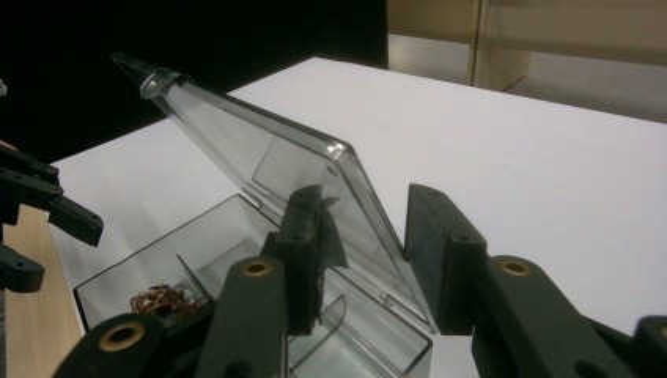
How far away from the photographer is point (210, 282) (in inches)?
9.95

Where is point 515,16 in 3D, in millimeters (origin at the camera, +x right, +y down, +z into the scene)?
(658, -622, 1217)

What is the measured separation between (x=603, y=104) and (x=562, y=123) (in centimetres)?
126.9

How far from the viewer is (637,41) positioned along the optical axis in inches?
41.66

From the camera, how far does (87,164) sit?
1.439 feet

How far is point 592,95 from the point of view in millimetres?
1319

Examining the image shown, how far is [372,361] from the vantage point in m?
0.192

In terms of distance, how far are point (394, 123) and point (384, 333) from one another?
266 millimetres

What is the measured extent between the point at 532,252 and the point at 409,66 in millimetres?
1813

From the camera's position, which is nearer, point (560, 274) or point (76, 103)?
point (560, 274)

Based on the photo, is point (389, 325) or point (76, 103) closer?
point (389, 325)

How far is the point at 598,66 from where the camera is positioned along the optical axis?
1.275 metres

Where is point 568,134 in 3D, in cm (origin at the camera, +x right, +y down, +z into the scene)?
(23.6, -5.5, 33.7)

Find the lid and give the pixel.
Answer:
(258, 148)

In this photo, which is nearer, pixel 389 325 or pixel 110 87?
pixel 389 325

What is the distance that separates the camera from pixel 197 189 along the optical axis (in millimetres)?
355

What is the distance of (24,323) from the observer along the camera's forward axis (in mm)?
274

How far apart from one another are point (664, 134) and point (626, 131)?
0.090ft
